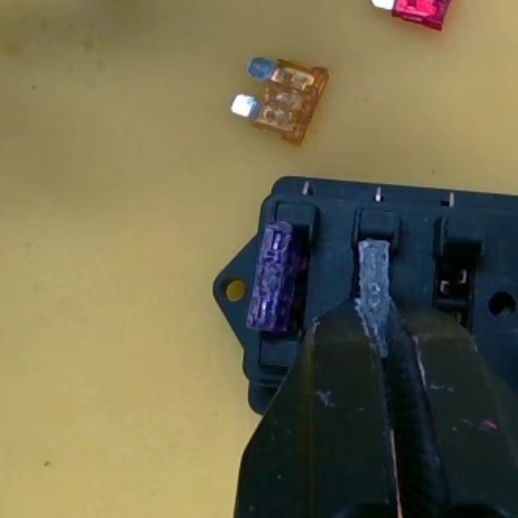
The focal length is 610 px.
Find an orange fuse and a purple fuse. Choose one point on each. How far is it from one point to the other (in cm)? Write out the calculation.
Orange fuse: pixel (292, 92), depth ≈ 14.1 cm
Purple fuse: pixel (278, 264), depth ≈ 11.8 cm
Offset in the image plane ≈ 4.0 cm
Depth offset = 14.1 - 11.8 = 2.3 cm
Distance = sqrt(offset in the image plane^2 + depth offset^2) = sqrt(4.0^2 + 2.3^2) = 4.6 cm
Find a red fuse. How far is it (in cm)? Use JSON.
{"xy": [420, 2], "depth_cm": 14.1}
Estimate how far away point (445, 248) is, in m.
0.116
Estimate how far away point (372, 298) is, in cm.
10.1
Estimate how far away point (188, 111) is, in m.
0.145
